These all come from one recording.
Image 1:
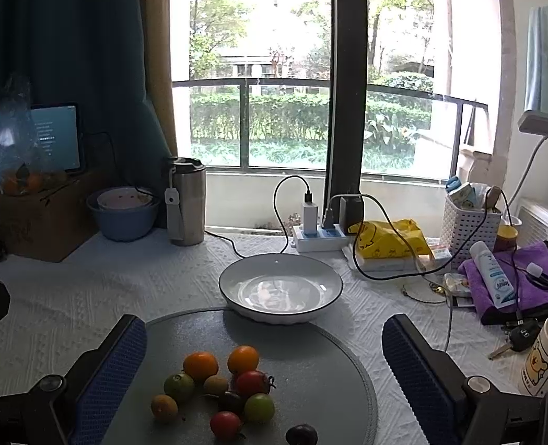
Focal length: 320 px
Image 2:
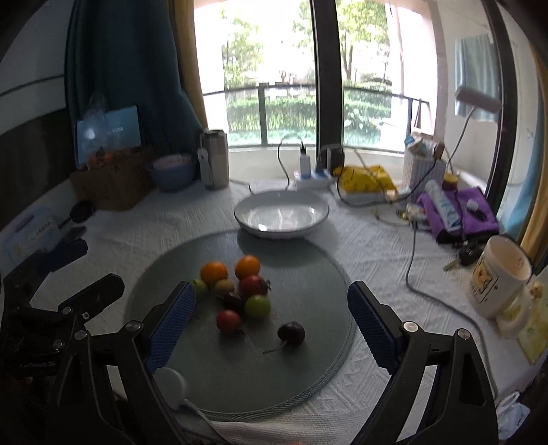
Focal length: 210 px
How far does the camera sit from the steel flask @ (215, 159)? 51.9 cm or so.
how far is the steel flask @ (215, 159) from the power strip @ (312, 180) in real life 25.8 cm
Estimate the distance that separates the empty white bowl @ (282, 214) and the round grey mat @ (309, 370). Just about 30.3 cm.
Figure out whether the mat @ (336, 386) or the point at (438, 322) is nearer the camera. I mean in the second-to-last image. The mat @ (336, 386) is nearer.
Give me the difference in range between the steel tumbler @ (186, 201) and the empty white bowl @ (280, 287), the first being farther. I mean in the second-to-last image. Just about 9.9 cm.
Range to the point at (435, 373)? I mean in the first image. Its depth is about 7.5 cm.
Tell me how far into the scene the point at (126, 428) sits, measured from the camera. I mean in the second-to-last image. Roughly 24.1 cm from the viewpoint.
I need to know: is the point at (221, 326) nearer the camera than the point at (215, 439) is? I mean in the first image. No.
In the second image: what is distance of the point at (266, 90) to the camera I'd say 173.0 cm.
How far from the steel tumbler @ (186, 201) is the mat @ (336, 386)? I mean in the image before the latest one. Close to 42.2 cm.
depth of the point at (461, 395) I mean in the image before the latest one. Maybe 6.4 cm.
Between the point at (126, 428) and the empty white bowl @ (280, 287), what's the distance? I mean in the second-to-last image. approx 30.6 cm
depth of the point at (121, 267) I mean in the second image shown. Roughly 30.5 cm.
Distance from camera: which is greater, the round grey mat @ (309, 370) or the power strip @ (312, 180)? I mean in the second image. The power strip lies farther out.
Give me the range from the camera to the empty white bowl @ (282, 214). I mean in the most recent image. The depth is 42.4 cm.
